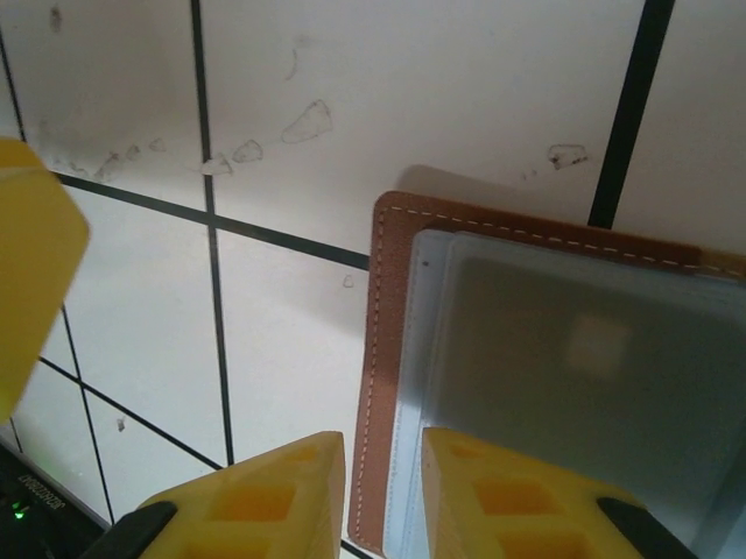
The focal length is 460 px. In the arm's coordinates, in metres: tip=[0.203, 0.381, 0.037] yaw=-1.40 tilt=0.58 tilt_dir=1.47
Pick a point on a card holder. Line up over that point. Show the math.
Card holder: pixel (385, 351)
Where the gripper would land: (419, 414)
Gap right in the picture ~ -0.010 m
Gap up in the picture ~ 0.012 m
Picture right, in the arm's axes = (cos(yaw), sin(yaw)) = (cos(-1.40), sin(-1.40)) = (0.170, -0.985)
Picture up, in the arm's axes = (-sin(yaw), cos(yaw)) = (0.985, 0.170)
Move = gap right * picture right + gap up * picture up = -0.010 * (0.170, -0.985) + 0.012 * (0.985, 0.170) = (0.010, 0.012) m
Goal = tip + move = (0.203, 0.381) + (0.010, 0.012) = (0.213, 0.393) m
Length of the move = sqrt(0.010**2 + 0.012**2) = 0.016 m
Lined up already (within 0.02 m)? 0.016 < 0.02, so yes
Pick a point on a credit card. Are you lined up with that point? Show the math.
Credit card: pixel (583, 362)
Where the gripper would land: (419, 414)
Gap right in the picture ~ 0.033 m
Gap up in the picture ~ 0.022 m
Picture right, in the arm's axes = (cos(yaw), sin(yaw)) = (cos(-1.40), sin(-1.40)) = (0.170, -0.985)
Picture up, in the arm's axes = (-sin(yaw), cos(yaw)) = (0.985, 0.170)
Move = gap right * picture right + gap up * picture up = 0.033 * (0.170, -0.985) + 0.022 * (0.985, 0.170) = (0.027, -0.029) m
Goal = tip + move = (0.203, 0.381) + (0.027, -0.029) = (0.230, 0.352) m
Length of the move = sqrt(0.027**2 + (-0.029)**2) = 0.040 m
Lined up (within 0.02 m)? 0.040 >= 0.02, so no
